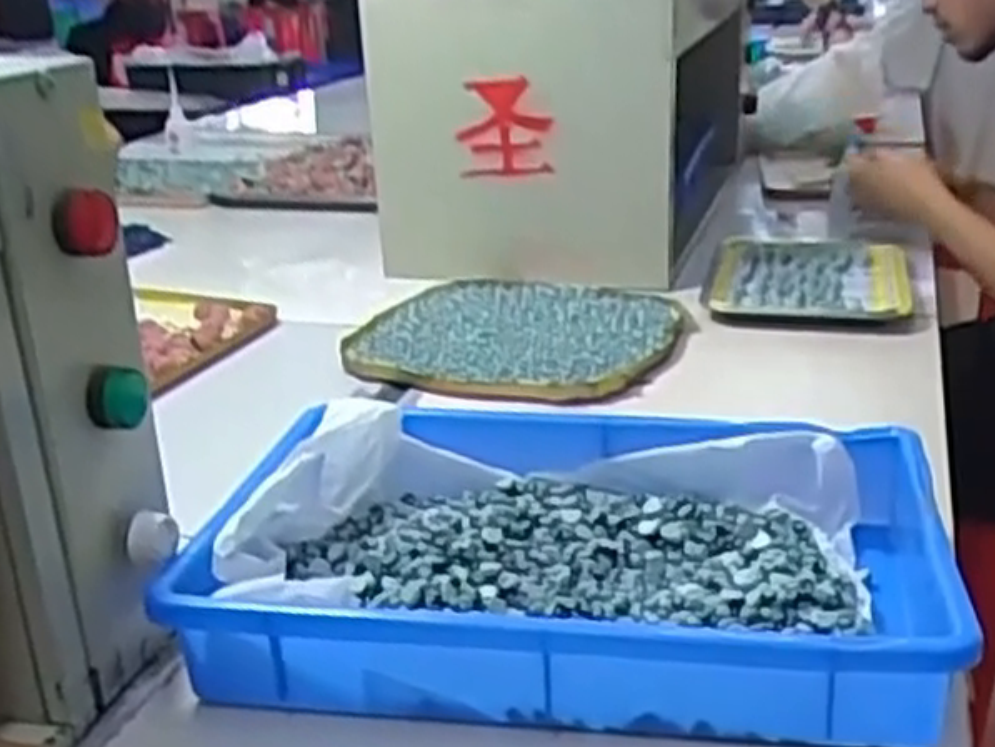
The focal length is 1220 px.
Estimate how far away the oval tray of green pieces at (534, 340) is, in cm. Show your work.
Opposite edges: (354, 330), (674, 351)
Physical span ≈ 27.6 cm
Apparent span = √((674 - 354)² + (351 - 330)²) = 321 px
Distance from the camera = focal length × physical span / apparent span = 1220 × 27.6 / 321 = 104.9 cm
